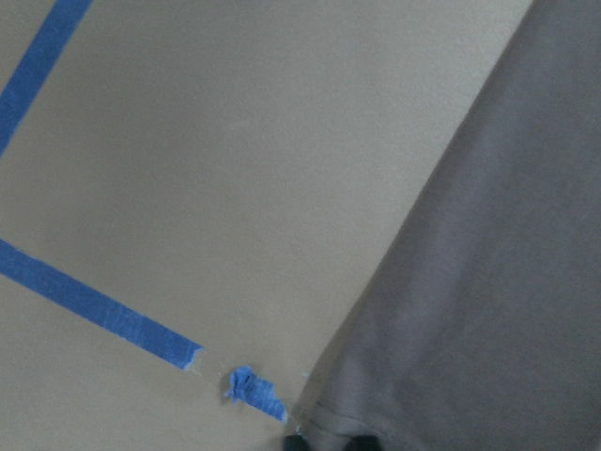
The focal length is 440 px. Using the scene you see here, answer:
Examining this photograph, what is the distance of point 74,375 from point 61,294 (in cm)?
2.8

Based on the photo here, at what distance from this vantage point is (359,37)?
0.153 metres

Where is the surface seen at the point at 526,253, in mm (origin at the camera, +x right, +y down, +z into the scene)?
(82, 9, 159)

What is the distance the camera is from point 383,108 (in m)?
0.154

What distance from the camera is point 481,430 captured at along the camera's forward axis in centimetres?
16.0

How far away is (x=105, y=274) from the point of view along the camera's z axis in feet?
0.484

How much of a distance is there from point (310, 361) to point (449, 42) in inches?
4.85

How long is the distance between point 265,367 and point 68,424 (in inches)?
2.72

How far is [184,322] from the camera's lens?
0.150 metres

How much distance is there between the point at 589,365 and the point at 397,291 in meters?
0.079

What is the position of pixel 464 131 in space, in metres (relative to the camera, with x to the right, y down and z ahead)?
(0.058, -0.035, 0.156)

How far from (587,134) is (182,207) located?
0.149 metres

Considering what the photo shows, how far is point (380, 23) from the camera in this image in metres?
0.153

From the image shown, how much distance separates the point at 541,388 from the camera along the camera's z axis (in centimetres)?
16.1

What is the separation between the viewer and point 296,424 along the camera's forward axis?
15.4cm

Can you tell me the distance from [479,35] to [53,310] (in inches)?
6.94

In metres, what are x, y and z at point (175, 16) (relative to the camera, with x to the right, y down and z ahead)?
(-0.043, -0.072, 0.148)

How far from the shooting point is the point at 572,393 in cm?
16.2
